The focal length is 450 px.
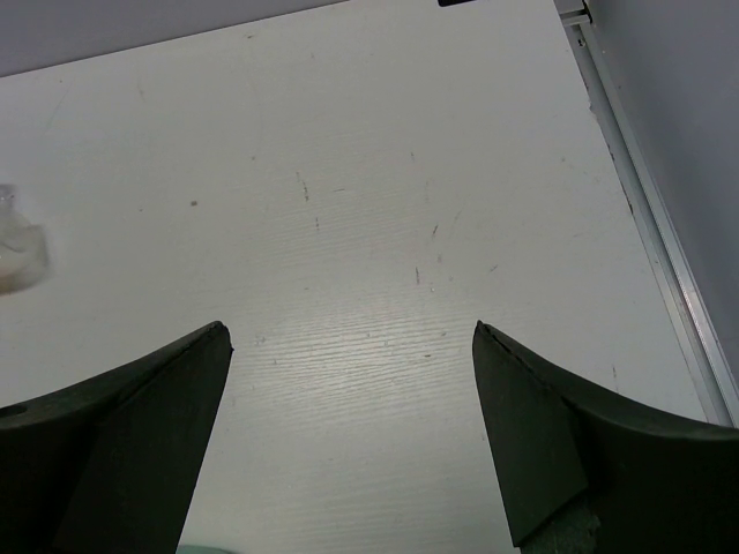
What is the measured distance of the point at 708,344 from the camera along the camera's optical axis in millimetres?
361

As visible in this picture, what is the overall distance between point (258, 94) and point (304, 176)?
11.5 cm

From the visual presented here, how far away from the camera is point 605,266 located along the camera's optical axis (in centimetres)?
37.0

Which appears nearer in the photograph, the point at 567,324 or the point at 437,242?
the point at 567,324

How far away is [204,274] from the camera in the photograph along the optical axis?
0.415 metres

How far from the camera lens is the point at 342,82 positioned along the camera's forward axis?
1.509 feet

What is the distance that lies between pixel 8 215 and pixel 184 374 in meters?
0.492

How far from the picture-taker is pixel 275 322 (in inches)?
15.44

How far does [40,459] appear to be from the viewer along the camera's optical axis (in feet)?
0.207

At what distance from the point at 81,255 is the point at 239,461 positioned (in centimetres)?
25.8

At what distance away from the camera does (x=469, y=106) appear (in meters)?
0.433

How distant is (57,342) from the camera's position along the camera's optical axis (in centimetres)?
41.4

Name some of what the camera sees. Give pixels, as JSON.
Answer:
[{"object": "clear bottle", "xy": [17, 248]}]

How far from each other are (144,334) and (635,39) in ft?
1.755

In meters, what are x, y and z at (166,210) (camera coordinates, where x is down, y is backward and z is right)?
(-0.072, -0.441, -0.199)

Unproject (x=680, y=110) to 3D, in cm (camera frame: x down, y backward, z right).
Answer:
(-15.0, -38.5, 26.8)

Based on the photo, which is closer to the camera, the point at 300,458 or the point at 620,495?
the point at 620,495

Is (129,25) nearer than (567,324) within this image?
No
